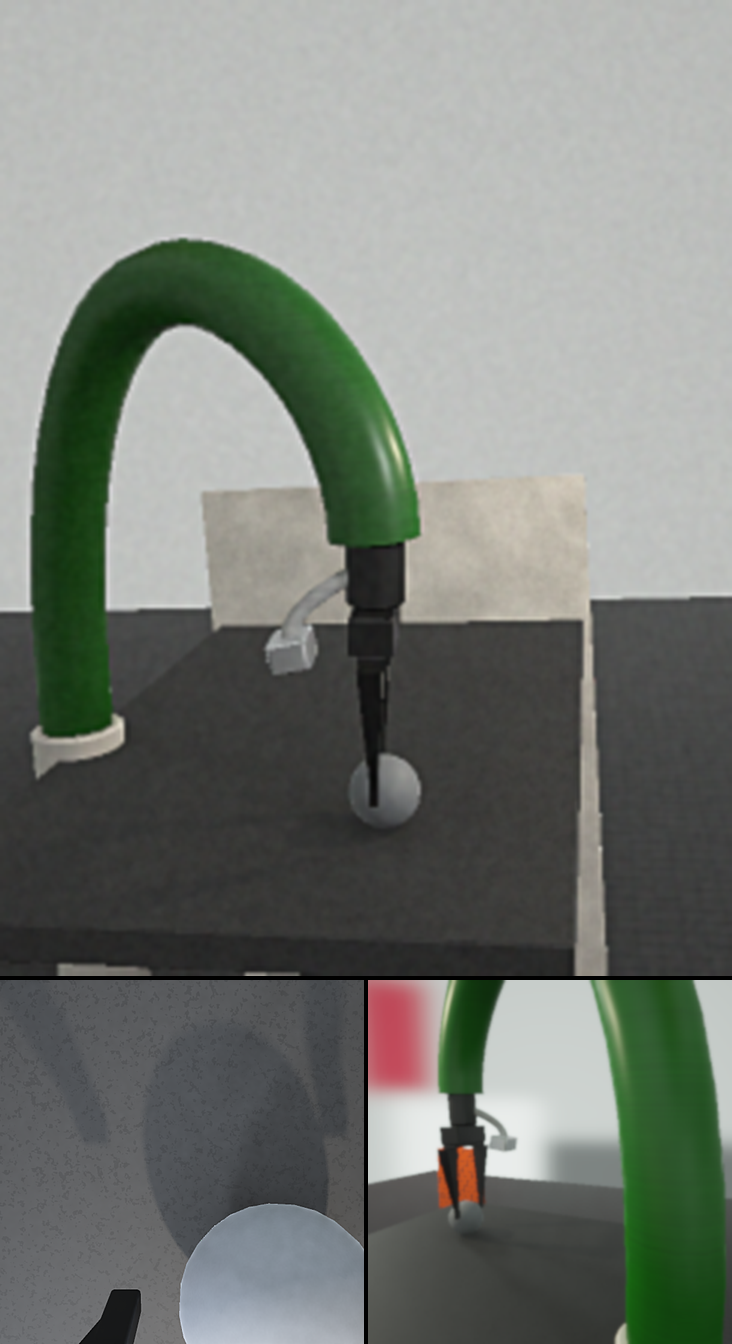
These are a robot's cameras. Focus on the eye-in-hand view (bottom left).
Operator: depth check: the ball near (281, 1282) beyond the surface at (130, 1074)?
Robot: No
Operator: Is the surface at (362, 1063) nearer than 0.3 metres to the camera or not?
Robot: Yes
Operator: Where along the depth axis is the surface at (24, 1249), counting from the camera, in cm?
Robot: 14.9 centimetres
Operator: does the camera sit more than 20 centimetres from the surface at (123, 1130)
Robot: No
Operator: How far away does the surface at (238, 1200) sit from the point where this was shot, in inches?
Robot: 5.7 inches
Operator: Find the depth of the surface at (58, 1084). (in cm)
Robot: 14.0 centimetres
